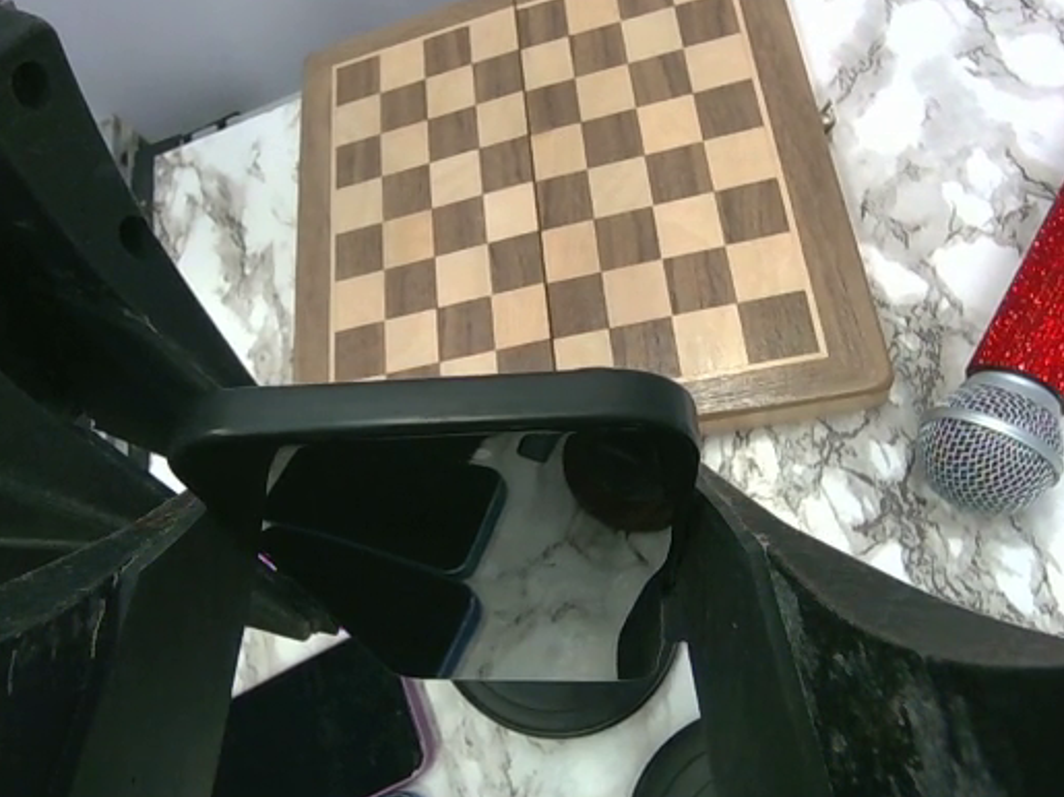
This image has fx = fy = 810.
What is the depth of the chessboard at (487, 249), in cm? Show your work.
True size: about 28.4 cm
Edge pixels: (298, 304), (827, 153)
Apparent size = sqrt((827 - 298)^2 + (304 - 153)^2) = 550 px
Depth = focal length * true size / apparent size = 810 * 28.4 / 550 = 41.8 cm
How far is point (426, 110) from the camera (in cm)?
47.2
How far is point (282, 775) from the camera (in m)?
0.378
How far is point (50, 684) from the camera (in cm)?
7.8
